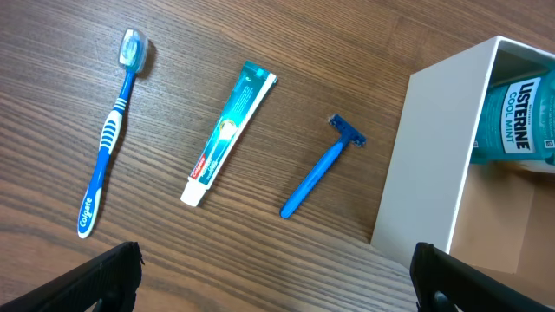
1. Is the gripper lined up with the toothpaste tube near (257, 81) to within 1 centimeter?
Nope.
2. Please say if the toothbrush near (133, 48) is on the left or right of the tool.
Left.
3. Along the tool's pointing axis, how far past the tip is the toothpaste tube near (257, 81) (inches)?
7.7 inches.
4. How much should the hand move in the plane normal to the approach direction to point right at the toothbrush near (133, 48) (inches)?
4.8 inches to the left, 2.0 inches up.
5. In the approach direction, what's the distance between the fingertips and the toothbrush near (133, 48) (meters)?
0.181 meters.
